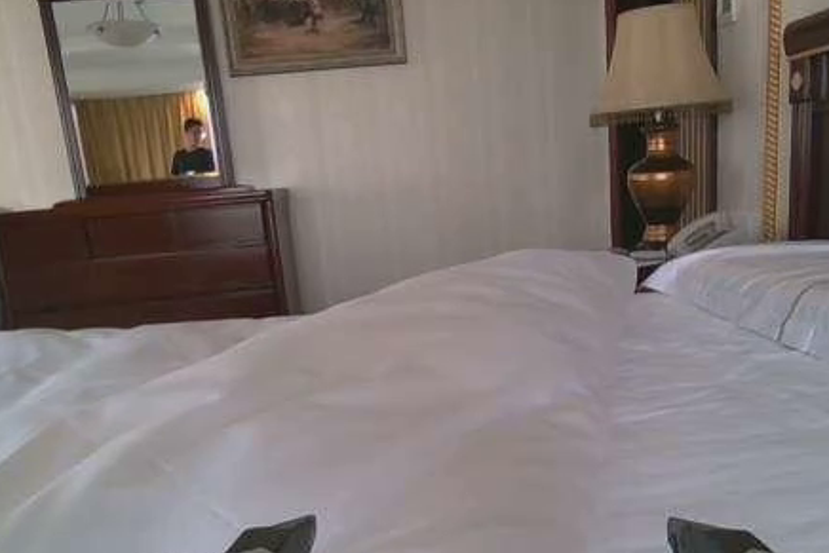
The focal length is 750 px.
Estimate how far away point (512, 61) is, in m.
3.497
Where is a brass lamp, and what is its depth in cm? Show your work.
Position in the image: (662, 75)
Endpoints: (624, 14), (691, 190)
Span in pixels = √((691 - 624)² + (190 - 14)²) = 188 px
True span ≈ 57.9 cm
Depth = focal length · true span / span in pixels = 750 · 57.9 / 188 = 231.0 cm
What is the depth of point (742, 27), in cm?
220.5
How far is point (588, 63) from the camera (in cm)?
353.0
